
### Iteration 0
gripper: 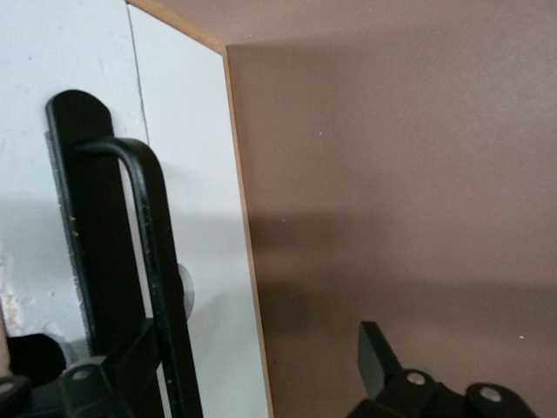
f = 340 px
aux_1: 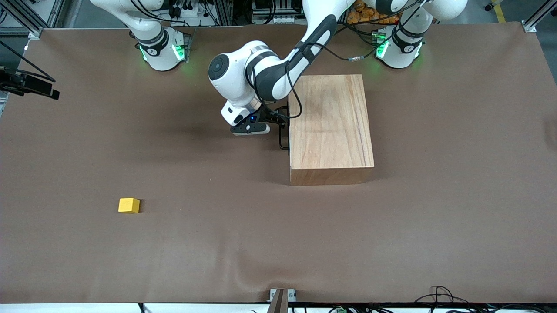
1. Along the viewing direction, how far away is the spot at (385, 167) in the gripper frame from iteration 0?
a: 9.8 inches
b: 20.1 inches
a

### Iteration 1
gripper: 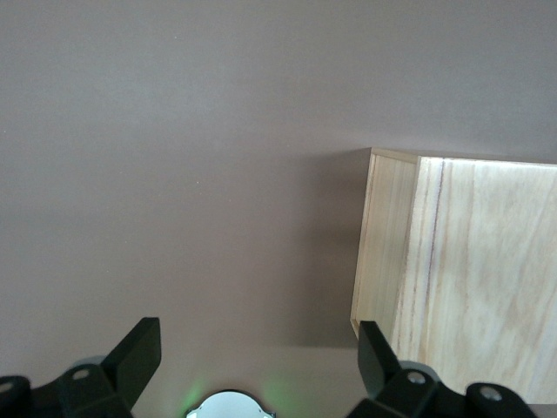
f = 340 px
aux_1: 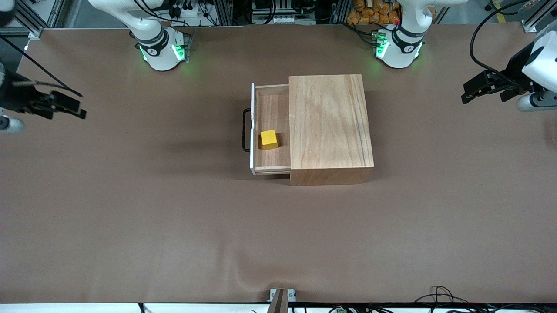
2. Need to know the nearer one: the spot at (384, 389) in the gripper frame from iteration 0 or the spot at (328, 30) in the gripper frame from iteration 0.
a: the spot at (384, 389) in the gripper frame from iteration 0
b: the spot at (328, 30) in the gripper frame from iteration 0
a
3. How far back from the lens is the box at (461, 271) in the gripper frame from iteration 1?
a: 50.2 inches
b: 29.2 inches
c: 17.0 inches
c
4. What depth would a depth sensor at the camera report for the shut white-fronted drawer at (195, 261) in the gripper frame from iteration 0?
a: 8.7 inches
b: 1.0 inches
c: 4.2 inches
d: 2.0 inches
a
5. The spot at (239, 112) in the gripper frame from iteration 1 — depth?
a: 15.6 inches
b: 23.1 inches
b
